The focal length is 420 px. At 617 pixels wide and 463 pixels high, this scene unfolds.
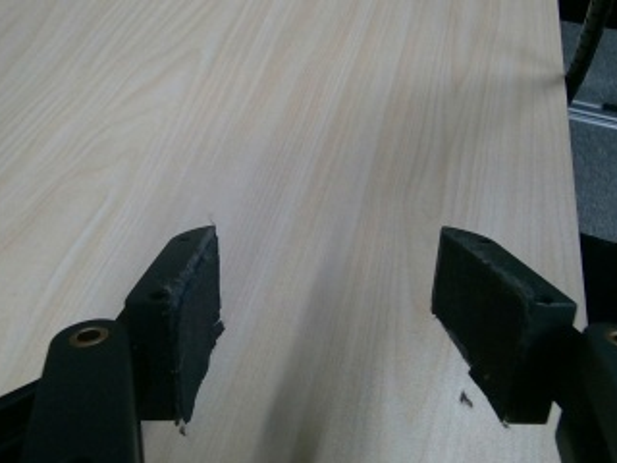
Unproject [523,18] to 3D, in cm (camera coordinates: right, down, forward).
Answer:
(15.7, -15.6, 31.1)

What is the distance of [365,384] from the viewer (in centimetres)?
16.4

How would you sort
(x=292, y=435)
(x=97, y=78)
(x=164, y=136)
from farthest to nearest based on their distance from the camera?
1. (x=97, y=78)
2. (x=164, y=136)
3. (x=292, y=435)

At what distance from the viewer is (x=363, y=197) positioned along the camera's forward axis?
0.214 metres

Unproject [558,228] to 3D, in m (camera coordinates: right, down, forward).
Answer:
(0.122, -0.001, 0.210)

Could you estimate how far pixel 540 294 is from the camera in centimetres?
7.4

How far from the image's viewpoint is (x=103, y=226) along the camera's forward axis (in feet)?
0.644

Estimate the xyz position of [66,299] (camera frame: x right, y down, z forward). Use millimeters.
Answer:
(-105, 30, 176)

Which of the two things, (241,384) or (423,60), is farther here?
(423,60)

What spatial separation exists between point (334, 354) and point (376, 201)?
0.267ft

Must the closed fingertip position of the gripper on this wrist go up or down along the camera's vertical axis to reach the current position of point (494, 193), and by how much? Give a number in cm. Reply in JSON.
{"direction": "up", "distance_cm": 2.7}

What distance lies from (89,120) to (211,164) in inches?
3.17

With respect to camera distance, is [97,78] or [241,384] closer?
[241,384]

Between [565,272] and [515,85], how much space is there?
134mm

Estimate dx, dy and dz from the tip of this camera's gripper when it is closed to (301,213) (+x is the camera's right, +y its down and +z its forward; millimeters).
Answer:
(-8, -17, 93)

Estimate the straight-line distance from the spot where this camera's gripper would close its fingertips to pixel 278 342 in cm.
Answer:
7.1

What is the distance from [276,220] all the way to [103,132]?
115 millimetres

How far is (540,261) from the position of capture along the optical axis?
0.199 metres

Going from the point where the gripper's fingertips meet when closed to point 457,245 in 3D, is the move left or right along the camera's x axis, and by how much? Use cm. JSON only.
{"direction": "right", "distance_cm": 2.9}

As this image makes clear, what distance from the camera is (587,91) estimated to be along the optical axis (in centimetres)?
131.3

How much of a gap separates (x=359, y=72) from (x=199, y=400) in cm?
21.3

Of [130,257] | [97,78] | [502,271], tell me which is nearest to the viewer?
[502,271]

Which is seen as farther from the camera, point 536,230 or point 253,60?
point 253,60

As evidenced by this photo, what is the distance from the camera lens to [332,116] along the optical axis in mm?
245

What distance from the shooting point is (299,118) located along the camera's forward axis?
243 mm

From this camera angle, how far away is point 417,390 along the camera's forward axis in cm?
16.4

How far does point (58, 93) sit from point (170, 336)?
0.786 ft
